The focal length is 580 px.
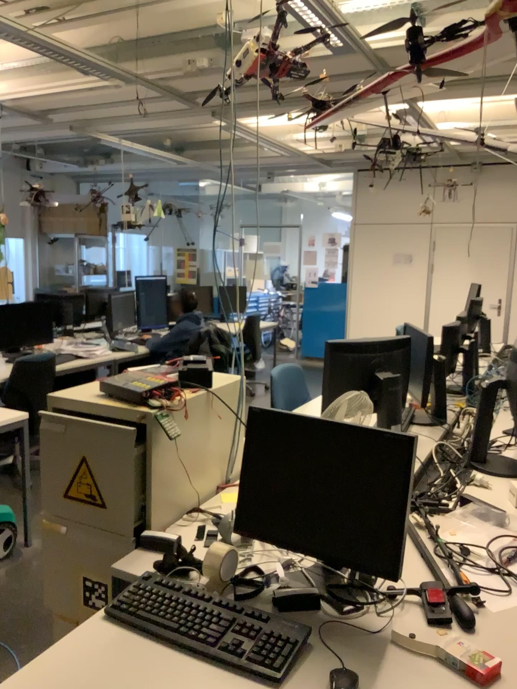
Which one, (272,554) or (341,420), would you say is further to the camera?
(341,420)

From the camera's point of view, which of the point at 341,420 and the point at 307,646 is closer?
the point at 307,646

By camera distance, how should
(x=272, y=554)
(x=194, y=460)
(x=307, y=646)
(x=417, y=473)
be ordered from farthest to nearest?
(x=417, y=473), (x=194, y=460), (x=272, y=554), (x=307, y=646)

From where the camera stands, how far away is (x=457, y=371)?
3857mm

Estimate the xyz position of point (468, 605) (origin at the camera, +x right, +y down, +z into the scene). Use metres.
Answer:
(0.51, 0.65, 1.39)

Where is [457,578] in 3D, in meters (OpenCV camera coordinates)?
(0.53, 0.64, 1.53)

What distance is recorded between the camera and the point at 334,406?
2.03 metres

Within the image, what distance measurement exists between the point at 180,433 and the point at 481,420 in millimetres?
1370

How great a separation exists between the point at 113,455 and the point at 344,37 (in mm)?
1293

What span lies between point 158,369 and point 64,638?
2.96 ft

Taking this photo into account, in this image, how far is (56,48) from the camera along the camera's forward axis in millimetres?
3523

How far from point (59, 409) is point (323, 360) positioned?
116 centimetres

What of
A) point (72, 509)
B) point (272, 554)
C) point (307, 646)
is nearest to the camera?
point (307, 646)

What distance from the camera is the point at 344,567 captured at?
1.47m

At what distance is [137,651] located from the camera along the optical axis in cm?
122

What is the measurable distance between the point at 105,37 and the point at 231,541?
3.78 m

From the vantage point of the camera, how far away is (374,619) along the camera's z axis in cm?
133

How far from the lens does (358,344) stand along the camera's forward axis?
258 cm

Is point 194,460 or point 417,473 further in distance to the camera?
point 417,473

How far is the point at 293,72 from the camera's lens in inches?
94.7

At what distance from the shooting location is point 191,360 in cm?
205

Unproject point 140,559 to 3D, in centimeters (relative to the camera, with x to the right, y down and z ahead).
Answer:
(-32, 61, 158)

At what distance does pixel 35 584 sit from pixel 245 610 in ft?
6.02
